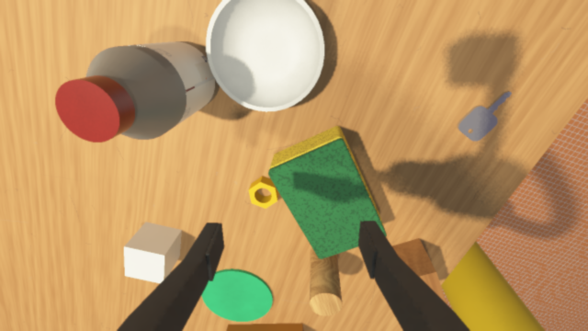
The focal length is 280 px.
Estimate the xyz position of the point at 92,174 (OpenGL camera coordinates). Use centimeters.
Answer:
(-20.5, -0.9, -28.9)

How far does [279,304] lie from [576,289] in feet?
4.625

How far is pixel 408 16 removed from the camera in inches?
8.36

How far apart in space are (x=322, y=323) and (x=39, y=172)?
0.364 m

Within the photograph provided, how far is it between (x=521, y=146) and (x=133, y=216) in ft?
1.265

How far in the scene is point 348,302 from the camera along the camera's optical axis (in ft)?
1.131

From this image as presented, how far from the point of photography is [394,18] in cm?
21.4

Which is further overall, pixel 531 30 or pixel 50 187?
pixel 50 187

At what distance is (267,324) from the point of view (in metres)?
0.370

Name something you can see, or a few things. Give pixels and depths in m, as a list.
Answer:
- coaster [238, 295]: 0.346 m
- key [480, 119]: 0.239 m
- nut [261, 198]: 0.282 m
- cylinder [324, 285]: 0.256 m
- cube [152, 252]: 0.277 m
- sponge [324, 191]: 0.237 m

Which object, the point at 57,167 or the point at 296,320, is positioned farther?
the point at 296,320

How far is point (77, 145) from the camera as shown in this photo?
27.6cm

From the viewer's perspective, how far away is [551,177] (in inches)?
36.70

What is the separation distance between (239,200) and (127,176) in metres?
0.116

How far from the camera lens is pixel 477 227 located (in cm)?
28.8

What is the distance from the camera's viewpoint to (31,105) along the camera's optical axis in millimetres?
261

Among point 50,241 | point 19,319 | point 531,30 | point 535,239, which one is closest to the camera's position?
point 531,30

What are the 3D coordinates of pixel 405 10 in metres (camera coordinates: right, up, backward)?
(0.083, 0.115, -0.211)
